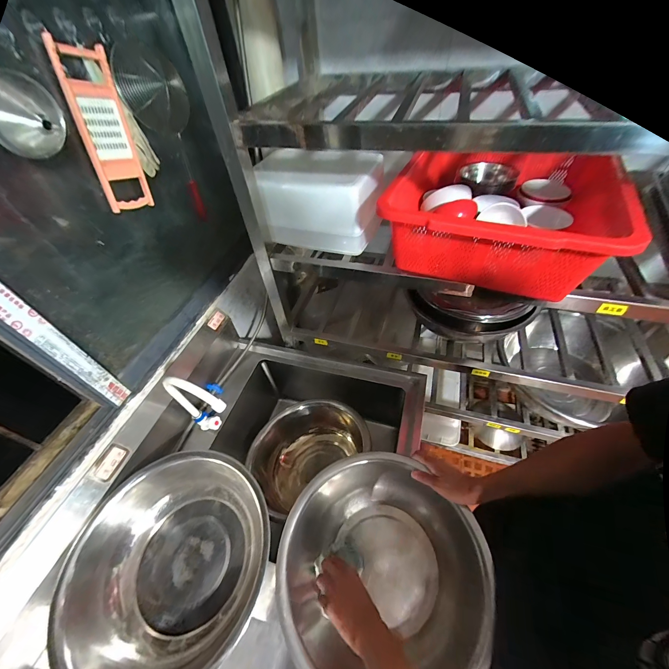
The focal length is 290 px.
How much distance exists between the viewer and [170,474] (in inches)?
25.50

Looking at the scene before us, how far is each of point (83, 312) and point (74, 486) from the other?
1.218ft

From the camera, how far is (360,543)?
2.080 ft

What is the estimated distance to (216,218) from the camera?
86.6cm

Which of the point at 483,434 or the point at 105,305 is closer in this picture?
the point at 105,305

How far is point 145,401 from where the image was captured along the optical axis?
0.78m

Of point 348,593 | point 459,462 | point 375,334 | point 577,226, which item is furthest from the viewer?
point 459,462

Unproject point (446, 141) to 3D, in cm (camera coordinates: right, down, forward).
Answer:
(17.8, -30.7, 46.0)

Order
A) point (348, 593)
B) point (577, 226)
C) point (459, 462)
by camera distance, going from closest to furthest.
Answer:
1. point (348, 593)
2. point (577, 226)
3. point (459, 462)

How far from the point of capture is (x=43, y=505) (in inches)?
22.94

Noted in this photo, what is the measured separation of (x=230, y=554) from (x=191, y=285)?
0.71 m

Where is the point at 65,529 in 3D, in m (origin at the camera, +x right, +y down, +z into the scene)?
(-0.553, 0.399, 0.593)

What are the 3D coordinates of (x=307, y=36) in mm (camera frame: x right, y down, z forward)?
(-76, -839, 813)

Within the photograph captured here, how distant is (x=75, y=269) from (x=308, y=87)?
766 mm

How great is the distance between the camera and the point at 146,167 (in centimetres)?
67.1

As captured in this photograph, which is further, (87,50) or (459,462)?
(459,462)

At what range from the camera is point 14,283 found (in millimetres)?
498

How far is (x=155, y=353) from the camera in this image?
78.2 cm

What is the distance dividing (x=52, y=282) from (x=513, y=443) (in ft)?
5.17

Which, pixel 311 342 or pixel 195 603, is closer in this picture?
pixel 195 603

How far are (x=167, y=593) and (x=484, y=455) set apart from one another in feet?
3.86

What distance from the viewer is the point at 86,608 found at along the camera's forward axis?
48.6 centimetres

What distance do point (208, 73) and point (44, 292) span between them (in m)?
0.49
